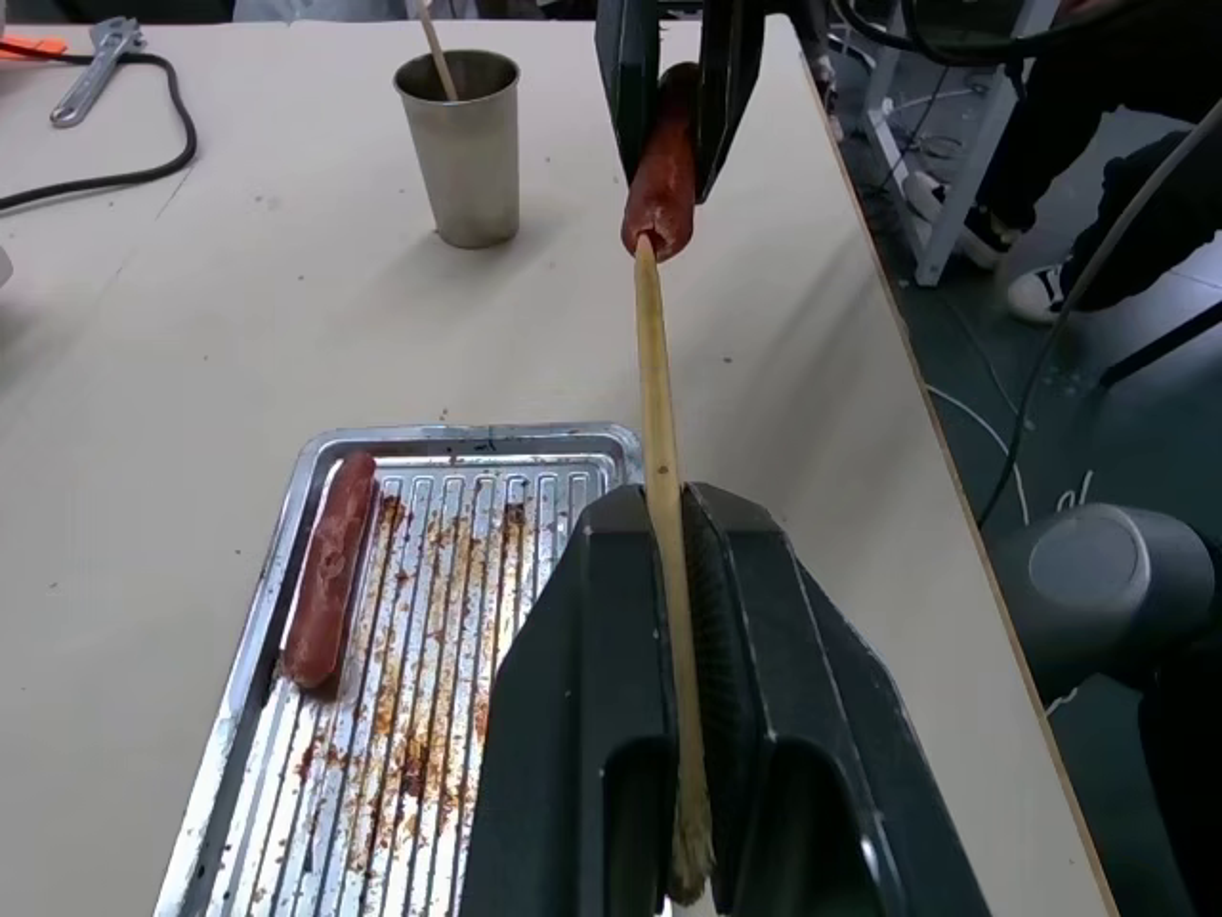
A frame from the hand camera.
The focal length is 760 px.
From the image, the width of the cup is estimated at 0.053 metres.
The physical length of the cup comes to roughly 0.104 metres.
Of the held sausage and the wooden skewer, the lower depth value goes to the wooden skewer.
